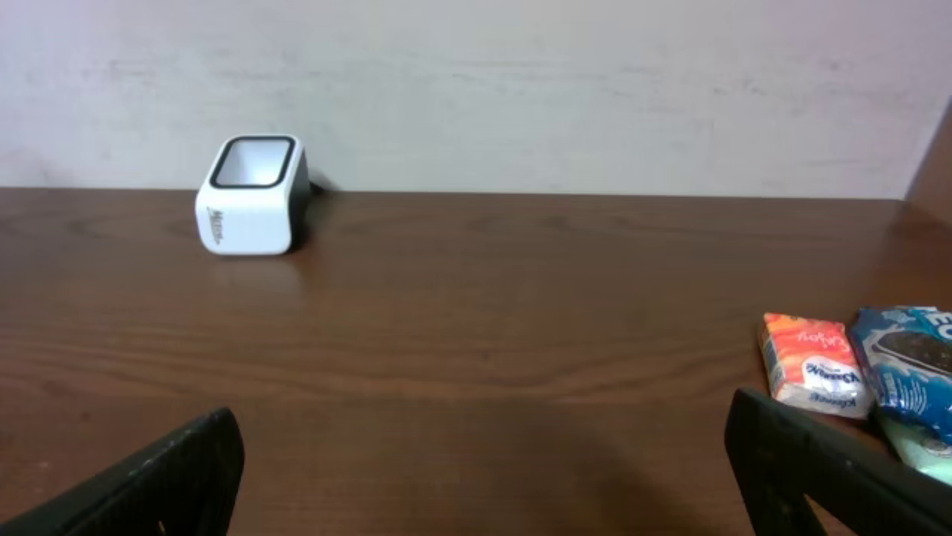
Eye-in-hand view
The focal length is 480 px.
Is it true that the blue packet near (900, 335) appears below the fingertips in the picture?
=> no
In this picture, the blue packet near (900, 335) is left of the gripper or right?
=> right
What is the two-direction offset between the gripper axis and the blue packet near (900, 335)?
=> right: 27 centimetres, down: 9 centimetres
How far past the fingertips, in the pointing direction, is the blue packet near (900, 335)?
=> ~19 centimetres
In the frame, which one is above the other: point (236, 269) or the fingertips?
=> point (236, 269)
